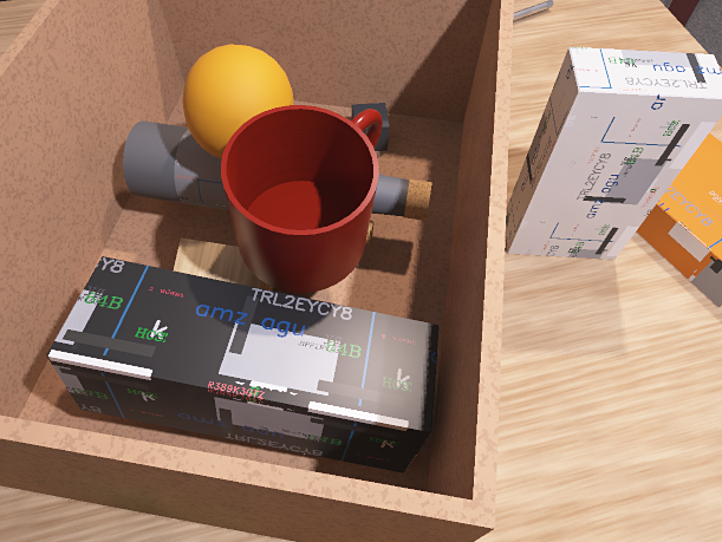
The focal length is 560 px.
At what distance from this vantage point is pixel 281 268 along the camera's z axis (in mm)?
339

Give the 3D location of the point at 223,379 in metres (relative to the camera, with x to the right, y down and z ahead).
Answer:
(-0.075, 0.060, 0.306)

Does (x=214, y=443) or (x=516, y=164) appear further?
(x=516, y=164)

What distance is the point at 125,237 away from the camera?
466 mm

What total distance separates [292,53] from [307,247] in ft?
0.91

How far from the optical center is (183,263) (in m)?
0.39

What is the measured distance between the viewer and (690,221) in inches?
17.41

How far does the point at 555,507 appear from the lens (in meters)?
0.36

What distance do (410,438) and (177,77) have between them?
42.2 cm

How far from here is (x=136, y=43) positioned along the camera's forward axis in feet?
1.52

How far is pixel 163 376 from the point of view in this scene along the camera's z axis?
30.2 centimetres

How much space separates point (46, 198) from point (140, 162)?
0.07 metres

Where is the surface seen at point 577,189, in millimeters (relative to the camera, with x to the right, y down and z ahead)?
(154, -58, 397)

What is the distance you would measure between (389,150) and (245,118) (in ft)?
0.67

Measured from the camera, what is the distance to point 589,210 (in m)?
0.42

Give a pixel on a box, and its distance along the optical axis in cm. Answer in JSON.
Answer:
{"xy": [249, 365], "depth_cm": 31.3}

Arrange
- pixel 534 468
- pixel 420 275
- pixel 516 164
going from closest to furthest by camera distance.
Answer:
1. pixel 534 468
2. pixel 420 275
3. pixel 516 164

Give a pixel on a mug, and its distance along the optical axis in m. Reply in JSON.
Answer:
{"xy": [301, 191], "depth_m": 0.399}

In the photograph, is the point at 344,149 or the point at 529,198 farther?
the point at 529,198
